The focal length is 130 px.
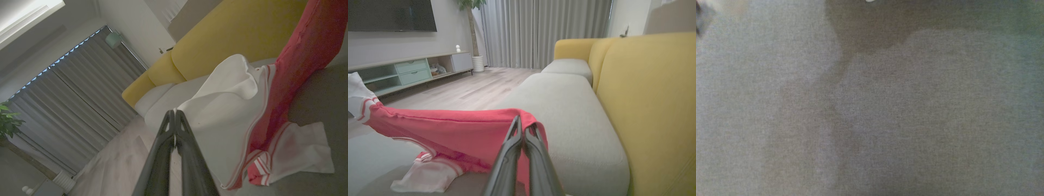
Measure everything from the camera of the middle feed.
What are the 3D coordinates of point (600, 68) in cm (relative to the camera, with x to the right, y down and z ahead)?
(70.4, -36.4, 119.9)

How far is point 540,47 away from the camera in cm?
316.4

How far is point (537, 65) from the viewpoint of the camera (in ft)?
11.017

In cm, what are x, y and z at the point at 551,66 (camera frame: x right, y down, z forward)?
(38.4, -56.7, 177.4)

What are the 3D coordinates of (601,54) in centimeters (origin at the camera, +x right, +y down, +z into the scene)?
(70.9, -48.5, 118.3)

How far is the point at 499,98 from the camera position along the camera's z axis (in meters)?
1.654

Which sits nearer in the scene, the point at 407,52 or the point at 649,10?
the point at 649,10

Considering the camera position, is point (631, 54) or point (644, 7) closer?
point (631, 54)

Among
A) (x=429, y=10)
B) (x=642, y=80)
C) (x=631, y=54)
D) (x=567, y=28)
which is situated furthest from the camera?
(x=567, y=28)

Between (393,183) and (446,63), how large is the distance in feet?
8.582

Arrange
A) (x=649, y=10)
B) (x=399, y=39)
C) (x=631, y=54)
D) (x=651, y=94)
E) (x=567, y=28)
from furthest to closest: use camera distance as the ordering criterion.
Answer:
1. (x=567, y=28)
2. (x=399, y=39)
3. (x=649, y=10)
4. (x=631, y=54)
5. (x=651, y=94)

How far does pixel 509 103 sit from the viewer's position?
0.676 m

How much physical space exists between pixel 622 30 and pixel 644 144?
1900mm

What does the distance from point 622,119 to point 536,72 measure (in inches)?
103.52

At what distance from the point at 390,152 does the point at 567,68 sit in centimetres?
162.7

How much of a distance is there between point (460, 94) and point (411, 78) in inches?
27.51

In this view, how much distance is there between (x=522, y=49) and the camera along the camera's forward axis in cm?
332.3

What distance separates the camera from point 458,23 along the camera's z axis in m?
2.724

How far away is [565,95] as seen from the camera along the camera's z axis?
0.725 m

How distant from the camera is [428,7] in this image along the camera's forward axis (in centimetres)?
206.8

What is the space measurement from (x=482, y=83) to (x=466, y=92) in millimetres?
460

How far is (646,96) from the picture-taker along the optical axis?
15.43 inches

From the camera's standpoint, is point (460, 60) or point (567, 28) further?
point (567, 28)
